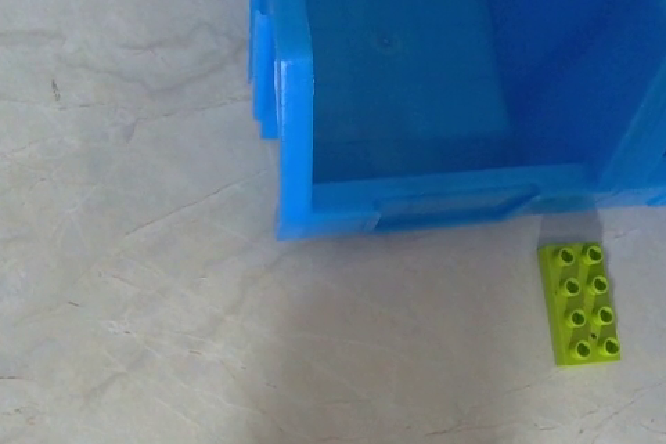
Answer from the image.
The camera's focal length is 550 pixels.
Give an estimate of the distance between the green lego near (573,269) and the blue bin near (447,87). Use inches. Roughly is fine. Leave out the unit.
5
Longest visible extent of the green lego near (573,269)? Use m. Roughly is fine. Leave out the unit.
0.06
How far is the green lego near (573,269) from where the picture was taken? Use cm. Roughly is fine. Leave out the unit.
28
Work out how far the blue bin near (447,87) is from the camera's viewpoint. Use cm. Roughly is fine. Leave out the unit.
30
